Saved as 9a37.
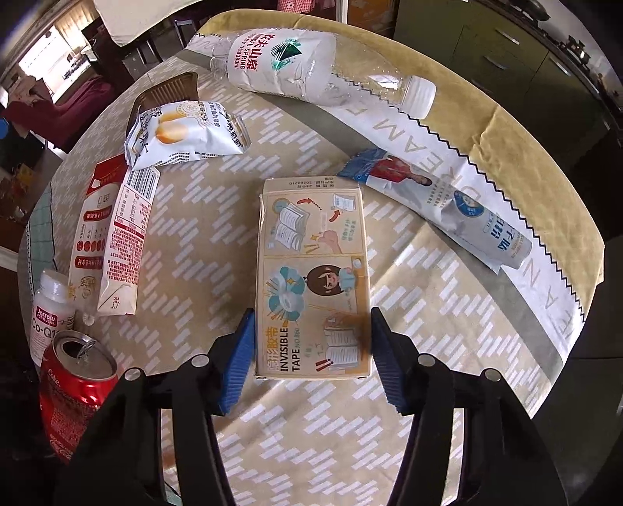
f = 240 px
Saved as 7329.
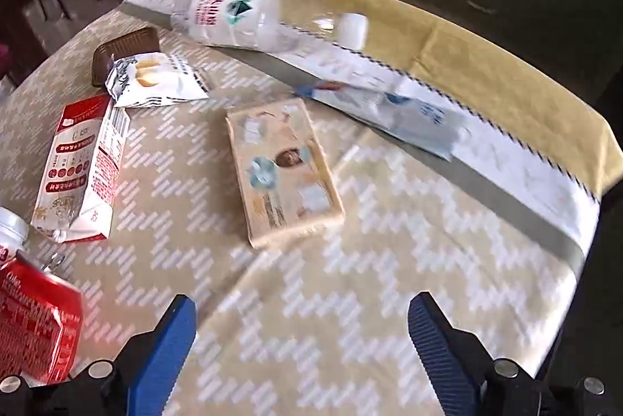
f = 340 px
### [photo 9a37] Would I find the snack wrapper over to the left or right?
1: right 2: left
1

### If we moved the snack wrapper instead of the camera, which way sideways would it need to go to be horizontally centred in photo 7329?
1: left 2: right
2

